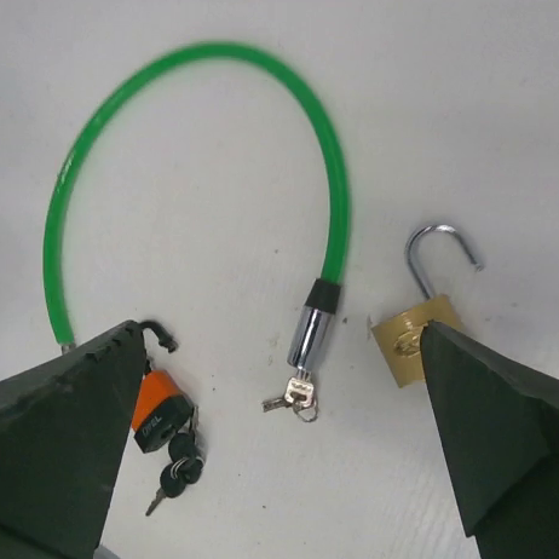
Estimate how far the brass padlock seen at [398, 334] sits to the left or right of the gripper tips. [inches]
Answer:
Right by 2.6 inches
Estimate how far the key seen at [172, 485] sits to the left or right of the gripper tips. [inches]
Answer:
Left by 3.2 inches
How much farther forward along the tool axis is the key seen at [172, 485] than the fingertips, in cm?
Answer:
1.6 centimeters
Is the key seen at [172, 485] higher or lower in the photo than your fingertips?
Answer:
Lower
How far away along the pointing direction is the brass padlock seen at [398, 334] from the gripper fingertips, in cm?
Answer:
6.7 centimeters
